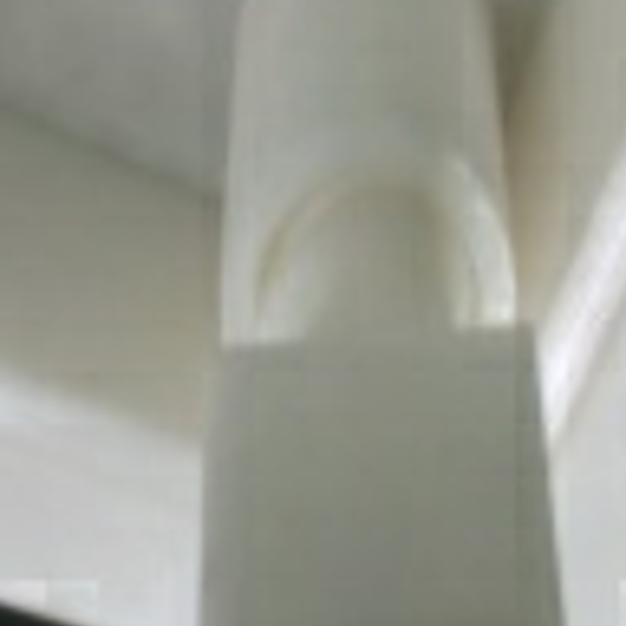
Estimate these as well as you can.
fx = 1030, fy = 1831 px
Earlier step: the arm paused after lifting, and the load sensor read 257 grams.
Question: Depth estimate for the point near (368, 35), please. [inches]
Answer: 4.3in

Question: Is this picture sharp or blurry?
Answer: It is quite blurry, with soft edges and little fine detail.

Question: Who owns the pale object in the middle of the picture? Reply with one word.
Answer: Unknown

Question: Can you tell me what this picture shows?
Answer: A blurry close view of a pale grey-white, column-like shape with a curved arch above a flat-faced block, set against pale angled surfaces.

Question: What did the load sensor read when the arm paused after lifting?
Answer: 257 grams

